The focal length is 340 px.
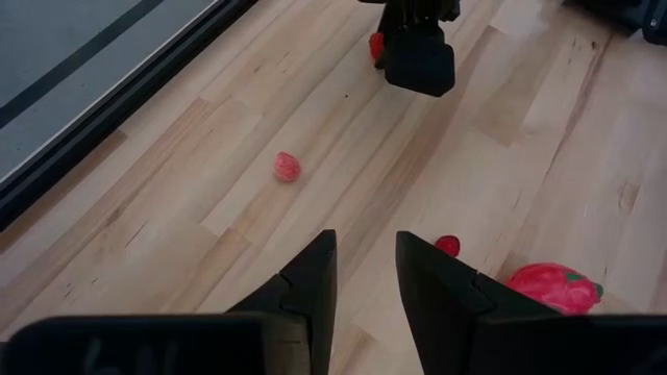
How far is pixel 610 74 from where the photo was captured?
1.352 ft

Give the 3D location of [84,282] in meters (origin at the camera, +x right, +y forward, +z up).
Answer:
(-0.212, 0.282, -0.078)

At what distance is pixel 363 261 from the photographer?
1.011 ft

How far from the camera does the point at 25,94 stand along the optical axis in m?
1.263

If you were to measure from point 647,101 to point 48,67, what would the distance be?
179.2cm

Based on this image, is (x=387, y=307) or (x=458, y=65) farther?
(x=458, y=65)

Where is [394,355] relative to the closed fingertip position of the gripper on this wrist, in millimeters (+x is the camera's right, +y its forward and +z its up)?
(39, 172, -120)

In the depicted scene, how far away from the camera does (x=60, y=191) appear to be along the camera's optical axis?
30.8 centimetres

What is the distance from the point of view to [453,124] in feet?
1.209

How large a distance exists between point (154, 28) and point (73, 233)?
143.0cm

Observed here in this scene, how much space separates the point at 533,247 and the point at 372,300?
0.548 feet

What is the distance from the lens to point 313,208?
0.322 m

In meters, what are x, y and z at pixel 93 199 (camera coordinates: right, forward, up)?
(-0.223, 0.308, -0.008)

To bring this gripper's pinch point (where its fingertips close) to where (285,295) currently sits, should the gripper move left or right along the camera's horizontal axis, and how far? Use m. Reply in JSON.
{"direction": "left", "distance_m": 0.020}

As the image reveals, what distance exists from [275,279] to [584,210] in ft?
1.252

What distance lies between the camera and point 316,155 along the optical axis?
34.3 centimetres

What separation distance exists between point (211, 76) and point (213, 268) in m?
0.208

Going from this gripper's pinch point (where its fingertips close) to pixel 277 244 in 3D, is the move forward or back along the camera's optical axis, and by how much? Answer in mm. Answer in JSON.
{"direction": "forward", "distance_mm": 198}

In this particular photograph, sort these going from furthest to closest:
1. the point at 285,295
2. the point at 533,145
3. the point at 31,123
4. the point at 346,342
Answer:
the point at 31,123 → the point at 533,145 → the point at 346,342 → the point at 285,295

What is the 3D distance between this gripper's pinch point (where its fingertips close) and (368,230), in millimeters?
211

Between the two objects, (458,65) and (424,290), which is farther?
(458,65)

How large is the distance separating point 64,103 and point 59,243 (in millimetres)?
1304

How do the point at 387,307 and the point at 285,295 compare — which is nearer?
the point at 285,295

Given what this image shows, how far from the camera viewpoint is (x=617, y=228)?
0.340m

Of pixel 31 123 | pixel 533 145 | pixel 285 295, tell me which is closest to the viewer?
pixel 285 295

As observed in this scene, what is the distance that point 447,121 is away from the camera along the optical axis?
0.370 meters

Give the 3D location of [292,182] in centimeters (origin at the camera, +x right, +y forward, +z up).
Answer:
(-4.2, 33.0, 0.8)
